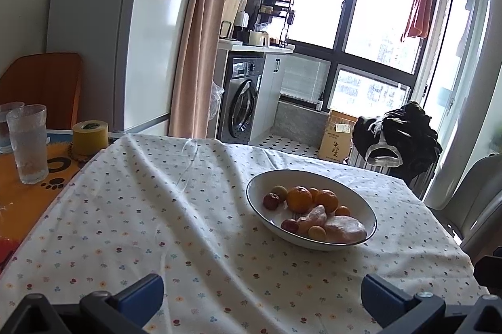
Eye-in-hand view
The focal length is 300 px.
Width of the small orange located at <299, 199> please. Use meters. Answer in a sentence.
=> The physical width of the small orange located at <299, 199> comes out to 0.041m.
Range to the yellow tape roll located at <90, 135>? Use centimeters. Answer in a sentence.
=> From the lens, the yellow tape roll located at <90, 135> is about 52.2cm away.
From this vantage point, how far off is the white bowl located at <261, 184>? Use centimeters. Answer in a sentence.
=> The white bowl located at <261, 184> has a depth from the camera of 49.3cm.
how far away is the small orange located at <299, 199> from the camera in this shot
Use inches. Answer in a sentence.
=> The distance from the camera to the small orange located at <299, 199> is 18.5in.
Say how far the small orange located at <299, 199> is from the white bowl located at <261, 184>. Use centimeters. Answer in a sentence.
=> The real-world distance between the small orange located at <299, 199> and the white bowl located at <261, 184> is approximately 6.8cm.
